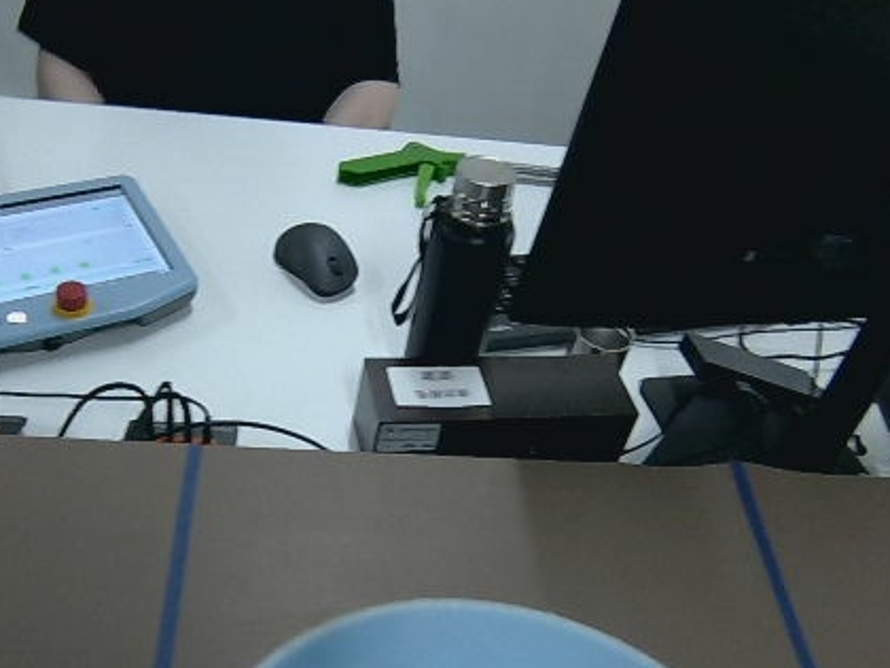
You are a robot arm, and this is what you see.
What's the length of the vector from the black bottle at (467, 253) to the monitor at (806, 132)? Use centimeters. Roughly is fine. Answer in a sentence.
It's about 25 centimetres.

Tell me how wide the black bottle is. Use centimeters. Roughly is fine. Tell me briefly.
About 7 centimetres.

depth from camera for the black bottle
Use centimeters. Roughly is fine. Answer in a sentence.
It's 77 centimetres away.

